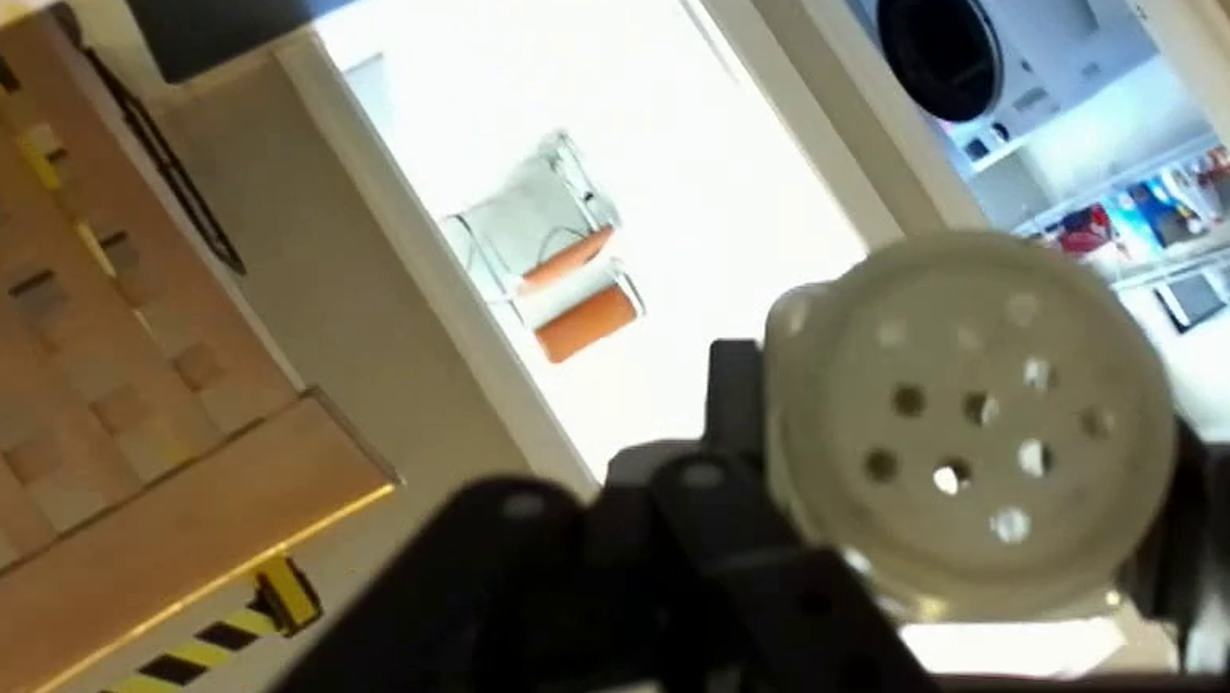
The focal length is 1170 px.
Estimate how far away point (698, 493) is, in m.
0.121
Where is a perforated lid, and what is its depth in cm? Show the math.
Position in the image: (968, 396)
Opposite edges: (773, 431), (1173, 420)
Size in pixels = sqrt((1173 - 773)^2 + (431 - 420)^2) = 400 px
Physical size ≈ 4.6 cm
Depth = focal length * physical size / size in pixels = 1170 * 4.6 / 400 = 13.5 cm
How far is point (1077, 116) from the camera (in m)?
4.160
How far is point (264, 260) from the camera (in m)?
2.195
